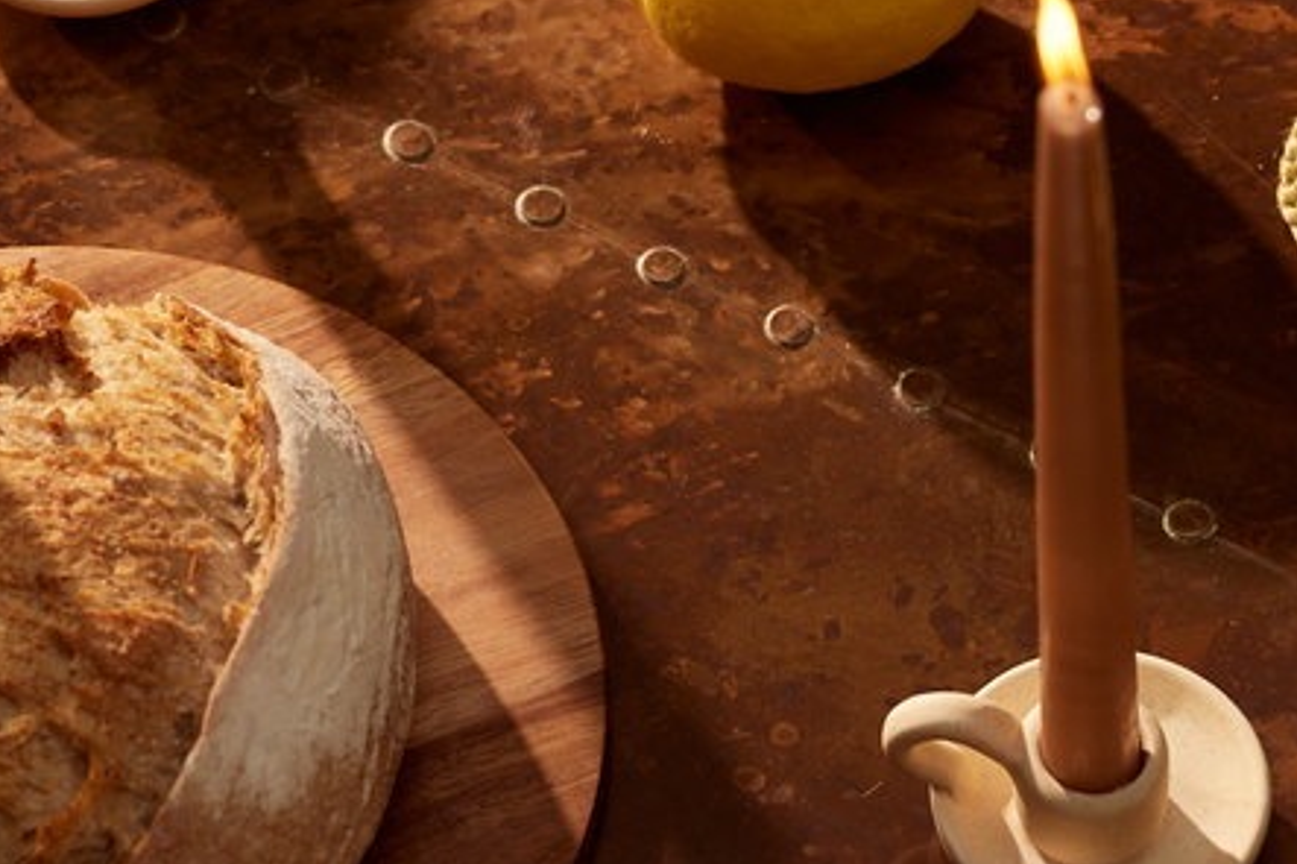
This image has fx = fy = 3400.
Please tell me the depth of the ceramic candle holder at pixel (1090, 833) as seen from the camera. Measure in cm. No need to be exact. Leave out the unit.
72
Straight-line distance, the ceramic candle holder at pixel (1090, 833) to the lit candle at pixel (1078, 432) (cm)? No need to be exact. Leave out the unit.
13
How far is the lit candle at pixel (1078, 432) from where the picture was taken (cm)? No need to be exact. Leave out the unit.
62
